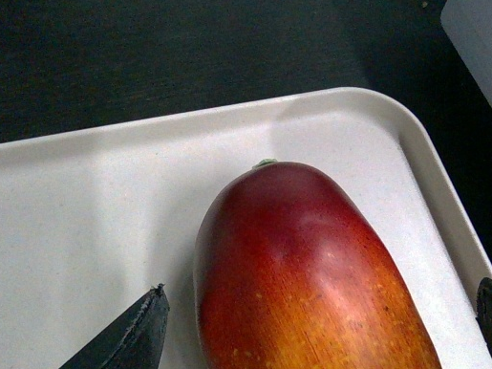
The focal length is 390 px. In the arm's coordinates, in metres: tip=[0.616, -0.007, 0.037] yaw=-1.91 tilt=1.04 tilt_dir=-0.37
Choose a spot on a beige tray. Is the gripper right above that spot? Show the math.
Beige tray: pixel (86, 206)
Going straight down, the gripper lands at: (320, 292)
Error right in the picture ≈ -0.090 m
Error up in the picture ≈ 0.050 m
Picture right, in the arm's axes = (cos(yaw), sin(yaw)) = (cos(-1.91), sin(-1.91)) = (-0.333, -0.943)
Picture up, in the arm's axes = (-sin(yaw), cos(yaw)) = (0.943, -0.333)
Move = error right · picture right + error up · picture up = -0.090 · (-0.333, -0.943) + 0.050 · (0.943, -0.333) = (0.077, 0.068) m
Goal = tip + move = (0.616, -0.007) + (0.077, 0.068) = (0.693, 0.061) m
Length of the move = √(0.077² + 0.068²) = 0.103 m
Lined up (within 0.02 m)? 0.103 ≥ 0.02, so no
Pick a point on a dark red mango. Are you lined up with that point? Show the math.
Dark red mango: pixel (315, 302)
Going straight down, the gripper lands at: (320, 292)
Error right in the picture ≈ -0.002 m
Error up in the picture ≈ -0.005 m
Picture right, in the arm's axes = (cos(yaw), sin(yaw)) = (cos(-1.91), sin(-1.91)) = (-0.333, -0.943)
Picture up, in the arm's axes = (-sin(yaw), cos(yaw)) = (0.943, -0.333)
Move = error right · picture right + error up · picture up = -0.002 · (-0.333, -0.943) + (-0.005) · (0.943, -0.333) = (-0.004, 0.004) m
Goal = tip + move = (0.616, -0.007) + (-0.004, 0.004) = (0.612, -0.003) m
Length of the move = √((-0.004)² + 0.004²) = 0.006 m
Lined up (within 0.02 m)? 0.006 < 0.02, so yes
